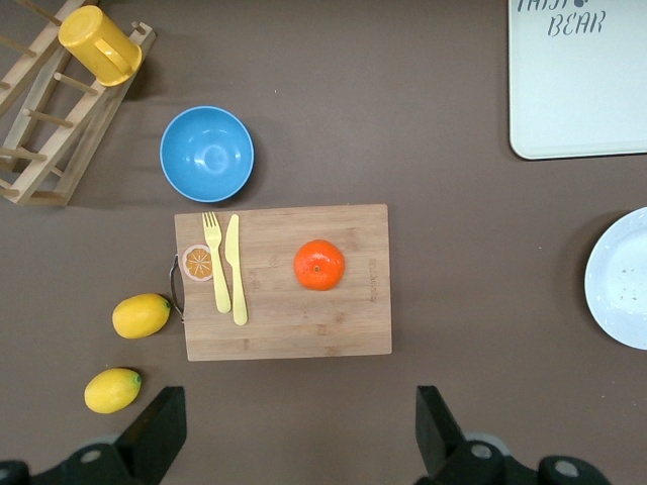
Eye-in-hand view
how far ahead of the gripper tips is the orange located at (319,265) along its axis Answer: ~0.390 m.
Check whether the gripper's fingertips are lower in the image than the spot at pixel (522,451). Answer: No.
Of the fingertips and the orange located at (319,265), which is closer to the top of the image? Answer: The orange located at (319,265).
